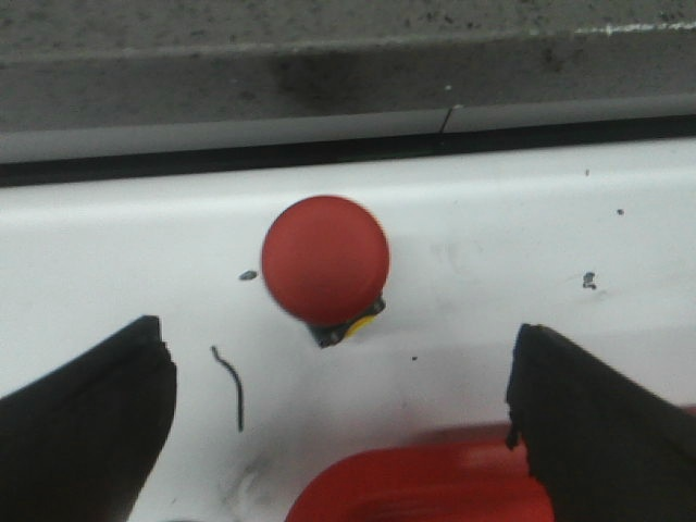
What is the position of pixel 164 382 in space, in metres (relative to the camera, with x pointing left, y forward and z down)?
(0.033, 0.097, 0.026)

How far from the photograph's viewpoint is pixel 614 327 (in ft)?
0.732

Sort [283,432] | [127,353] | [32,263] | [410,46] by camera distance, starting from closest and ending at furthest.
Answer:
1. [127,353]
2. [410,46]
3. [283,432]
4. [32,263]

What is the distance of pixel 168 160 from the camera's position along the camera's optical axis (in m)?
0.244

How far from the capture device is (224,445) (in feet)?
0.679

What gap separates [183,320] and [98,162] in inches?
3.30

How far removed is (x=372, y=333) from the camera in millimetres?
219

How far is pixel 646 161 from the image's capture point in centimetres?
24.8

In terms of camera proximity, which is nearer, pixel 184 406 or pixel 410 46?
pixel 410 46

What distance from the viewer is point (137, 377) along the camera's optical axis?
89mm

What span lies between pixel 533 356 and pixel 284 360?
13.5 cm

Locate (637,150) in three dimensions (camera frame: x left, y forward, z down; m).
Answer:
(-0.134, 0.250, -0.040)

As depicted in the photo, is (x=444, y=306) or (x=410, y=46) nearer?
(x=410, y=46)

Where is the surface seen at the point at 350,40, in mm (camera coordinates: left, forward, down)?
(-1, 154, -56)

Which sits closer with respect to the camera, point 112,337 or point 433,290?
point 112,337

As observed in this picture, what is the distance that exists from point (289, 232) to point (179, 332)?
0.092 metres

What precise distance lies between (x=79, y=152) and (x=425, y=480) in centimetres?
19.1

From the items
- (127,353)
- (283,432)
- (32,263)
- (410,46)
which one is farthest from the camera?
(32,263)

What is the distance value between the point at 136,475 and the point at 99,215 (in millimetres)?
172

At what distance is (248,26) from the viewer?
6.06 inches

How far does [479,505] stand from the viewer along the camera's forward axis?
0.581 feet

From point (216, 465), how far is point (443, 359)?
0.318 feet

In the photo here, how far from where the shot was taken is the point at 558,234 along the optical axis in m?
0.236
